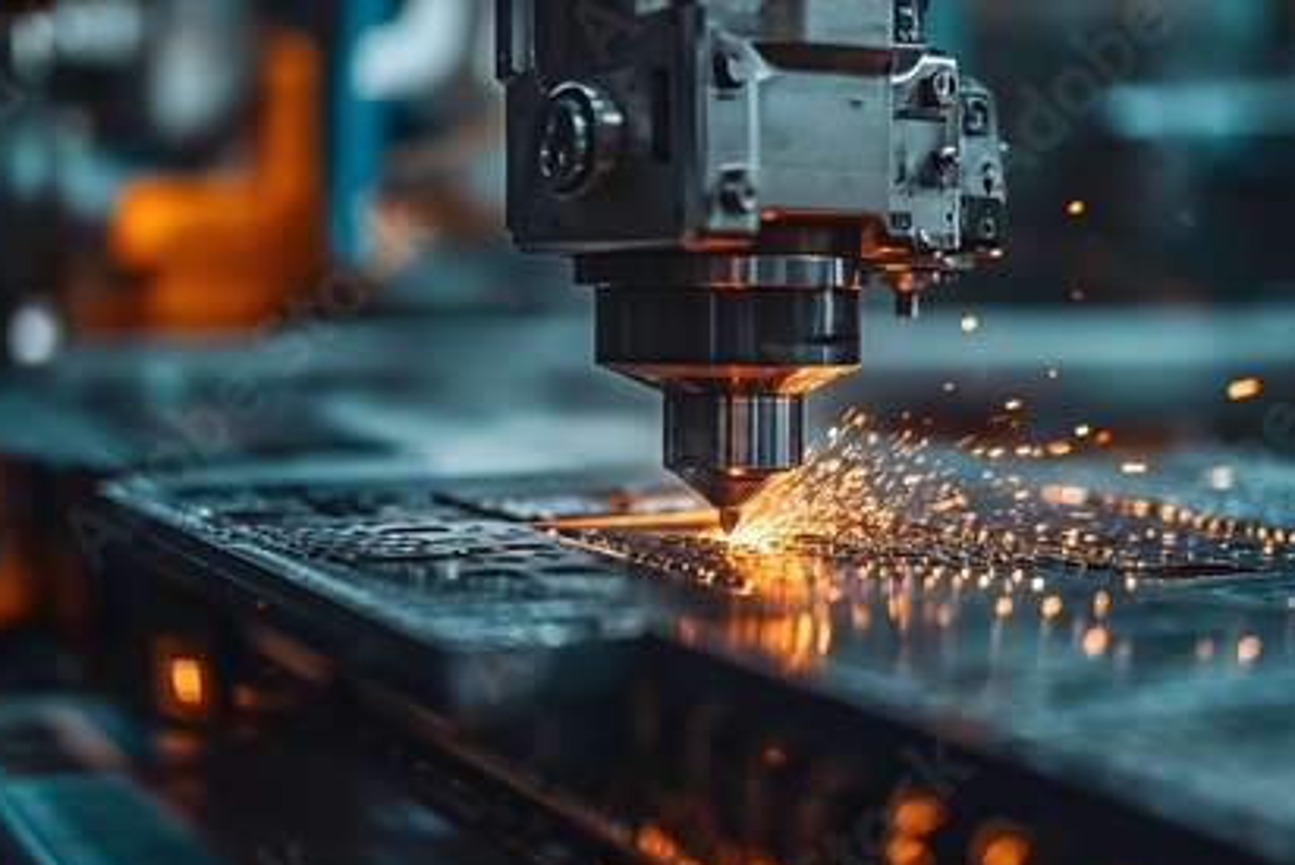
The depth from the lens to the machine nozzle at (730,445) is 93.2 centimetres.
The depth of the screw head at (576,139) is 88.1 centimetres.
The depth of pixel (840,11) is 88.3 centimetres.
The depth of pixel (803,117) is 87.8 centimetres.
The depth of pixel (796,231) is 90.0 centimetres.
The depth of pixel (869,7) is 88.9 centimetres.
